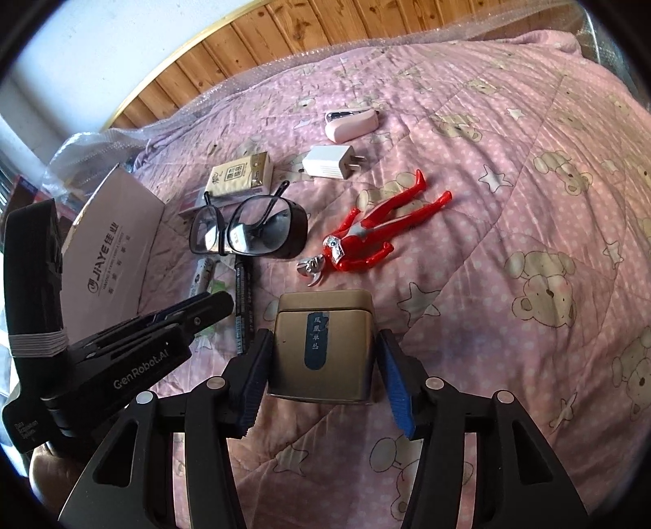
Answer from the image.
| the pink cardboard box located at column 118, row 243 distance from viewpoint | 25 centimeters |
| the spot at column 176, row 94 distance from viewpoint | 49 centimeters |
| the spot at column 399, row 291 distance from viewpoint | 15 centimeters |
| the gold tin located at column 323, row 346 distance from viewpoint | 10 centimeters |
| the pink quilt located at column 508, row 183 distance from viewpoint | 15 centimeters |
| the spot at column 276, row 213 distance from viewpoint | 21 centimeters |
